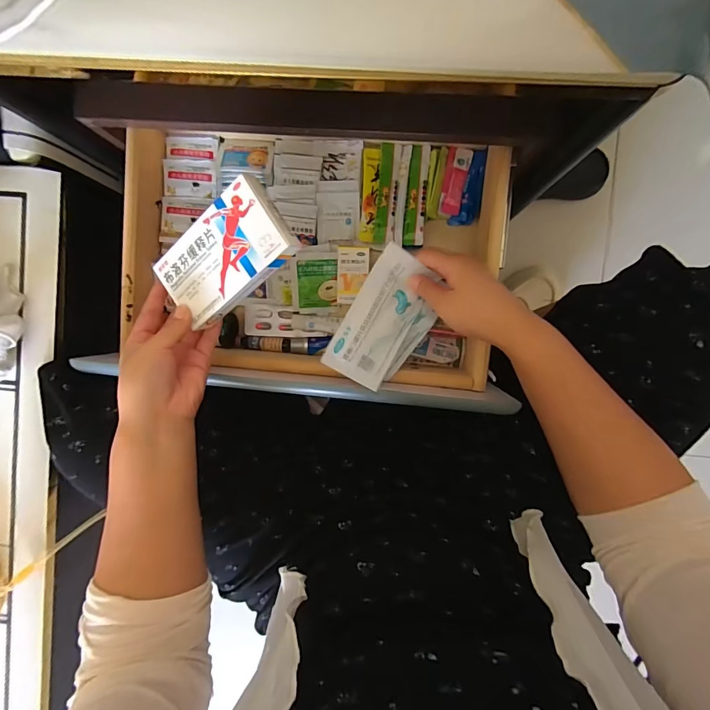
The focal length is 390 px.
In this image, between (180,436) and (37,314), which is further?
(37,314)

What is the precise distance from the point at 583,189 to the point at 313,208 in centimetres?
57.8

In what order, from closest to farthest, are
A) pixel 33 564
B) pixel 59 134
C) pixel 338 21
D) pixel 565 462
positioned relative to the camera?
pixel 338 21, pixel 565 462, pixel 59 134, pixel 33 564

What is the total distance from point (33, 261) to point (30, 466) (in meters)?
0.222

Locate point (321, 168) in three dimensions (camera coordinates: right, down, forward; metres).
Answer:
(-0.040, -0.223, 0.453)

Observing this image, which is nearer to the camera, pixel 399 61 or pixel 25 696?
pixel 399 61

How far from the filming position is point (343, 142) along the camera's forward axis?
0.446 metres

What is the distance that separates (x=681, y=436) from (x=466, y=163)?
354 mm

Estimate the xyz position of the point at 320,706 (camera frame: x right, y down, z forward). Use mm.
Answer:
(-20, 207, 233)

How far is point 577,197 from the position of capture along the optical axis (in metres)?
0.742

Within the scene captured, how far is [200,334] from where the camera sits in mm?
380

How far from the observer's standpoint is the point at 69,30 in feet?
0.817

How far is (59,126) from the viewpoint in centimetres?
37.5

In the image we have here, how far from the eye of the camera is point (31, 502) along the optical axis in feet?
1.398

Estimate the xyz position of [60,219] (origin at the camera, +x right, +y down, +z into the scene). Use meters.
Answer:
(-0.315, -0.146, 0.410)

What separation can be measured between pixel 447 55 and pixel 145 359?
33.3cm

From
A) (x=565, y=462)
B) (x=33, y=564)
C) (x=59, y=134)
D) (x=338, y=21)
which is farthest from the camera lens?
(x=33, y=564)

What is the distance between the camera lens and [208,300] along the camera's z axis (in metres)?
0.344

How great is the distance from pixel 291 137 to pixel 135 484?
40.7 cm

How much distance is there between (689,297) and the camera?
343mm

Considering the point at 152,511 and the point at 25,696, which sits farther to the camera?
the point at 25,696

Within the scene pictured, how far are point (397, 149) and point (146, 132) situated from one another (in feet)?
0.946

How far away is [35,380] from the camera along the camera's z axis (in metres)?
0.413
